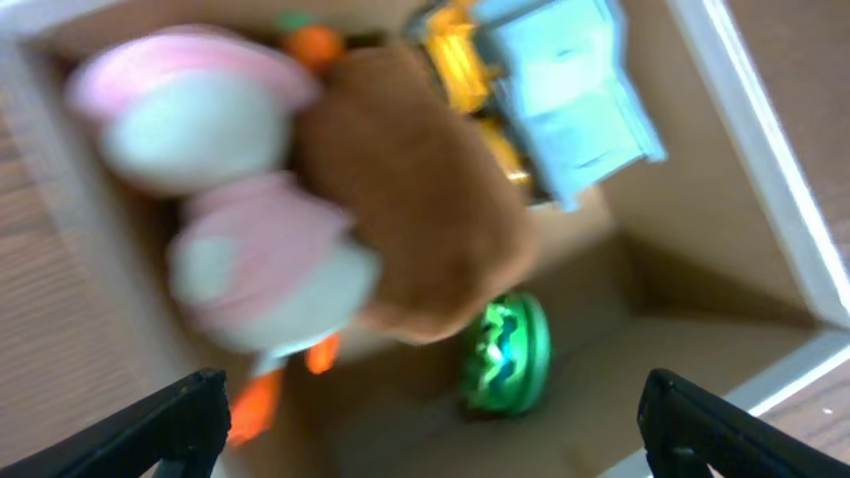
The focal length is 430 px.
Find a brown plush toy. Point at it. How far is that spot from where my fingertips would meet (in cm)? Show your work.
Where the fingertips would meet: at (424, 392), depth ≈ 9.5 cm
Brown plush toy: at (393, 157), depth ≈ 13.3 cm
Ahead = object depth − fingertip depth = 13.3 − 9.5 = 3.8 cm
Right of the fingertips ≈ -1.0 cm
Down from the fingertips ≈ -5.9 cm
Total distance = √(ahead² + right² + down²) = √(3.8² + (-1.0)² + (-5.9)²) = 7.1 cm
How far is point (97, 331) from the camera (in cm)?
19.3
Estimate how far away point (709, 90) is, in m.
0.140
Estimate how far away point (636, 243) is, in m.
0.219
